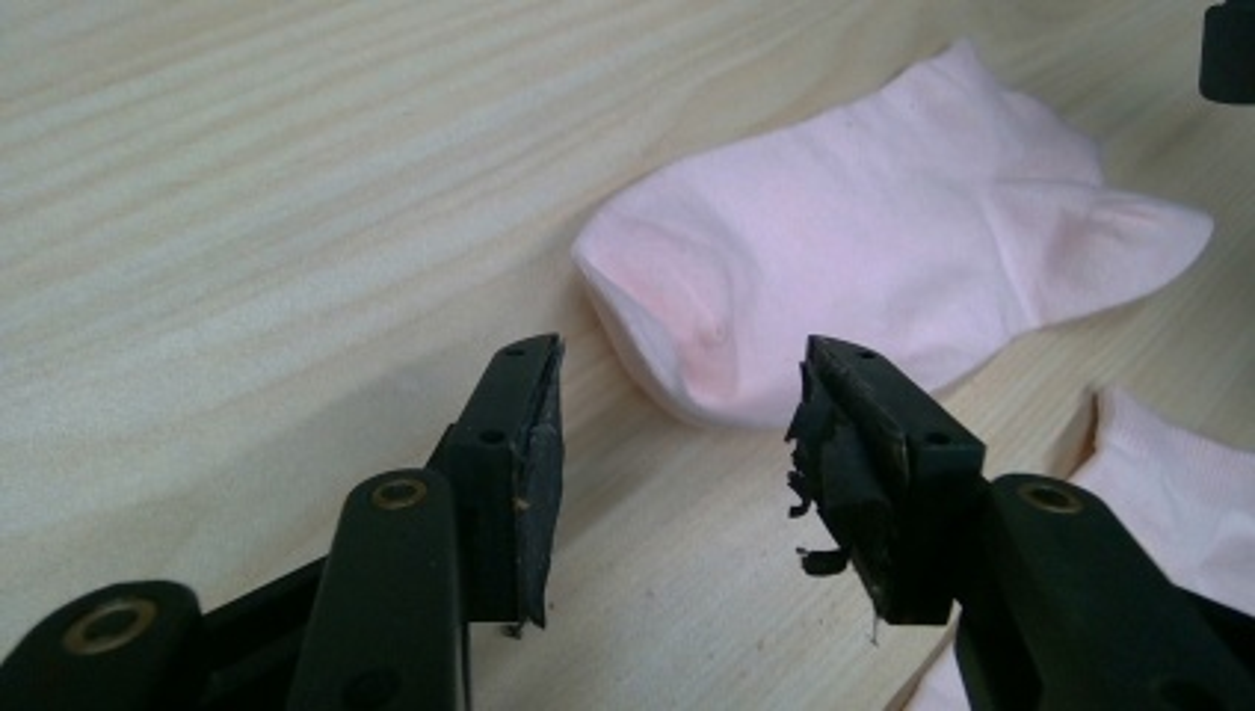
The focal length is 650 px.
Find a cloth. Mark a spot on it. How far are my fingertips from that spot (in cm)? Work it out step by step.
Where the fingertips would meet: pixel (682, 398), depth ~ 11.4 cm
Cloth: pixel (913, 229), depth ~ 17.3 cm
Ahead = object depth - fingertip depth = 17.3 - 11.4 = 5.9 cm
Right of the fingertips ~ 6.7 cm
Down from the fingertips ~ -4.2 cm
Distance = sqrt(ahead**2 + right**2 + down**2) = sqrt(5.9**2 + 6.7**2 + (-4.2)**2) = 9.9 cm
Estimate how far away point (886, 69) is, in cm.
19.4
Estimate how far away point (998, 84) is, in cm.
20.7
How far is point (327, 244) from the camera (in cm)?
12.9
